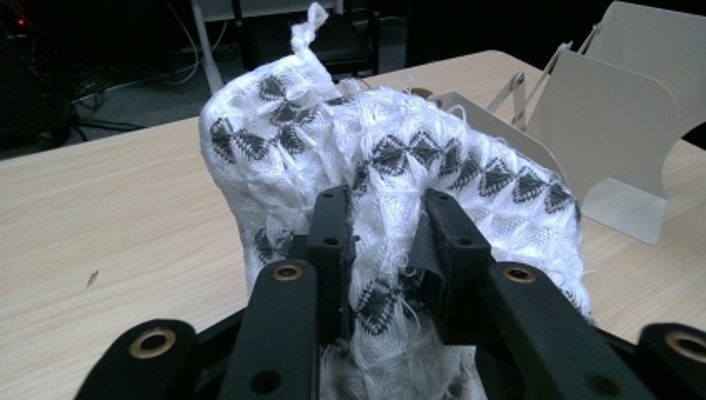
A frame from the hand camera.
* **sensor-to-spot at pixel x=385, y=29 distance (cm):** 248
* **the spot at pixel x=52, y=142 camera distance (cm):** 141
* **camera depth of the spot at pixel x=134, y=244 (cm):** 33
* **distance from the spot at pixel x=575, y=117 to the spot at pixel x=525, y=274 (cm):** 34
